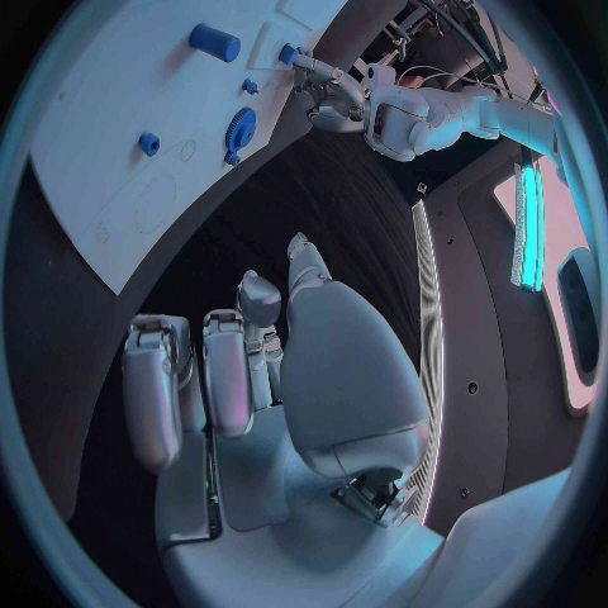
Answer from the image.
point (213,152) vs point (148,231), which is further away Answer: My answer is point (213,152).
Which is further off, point (177,141) or point (238,117)? Answer: Looks like point (238,117).
What distance separates point (164,167) from point (177,141)? Give it in metres. Round it. Answer: It comes to 0.03 m.
Tell me how far into the scene point (164,167) sits, measured from the camera. Give it in metres. Round it. Answer: That's 0.13 m.
What depth would a depth sensor at the camera report for point (165,180)? Give it in metres. Round it. Answer: It's roughly 0.14 m from the lens.
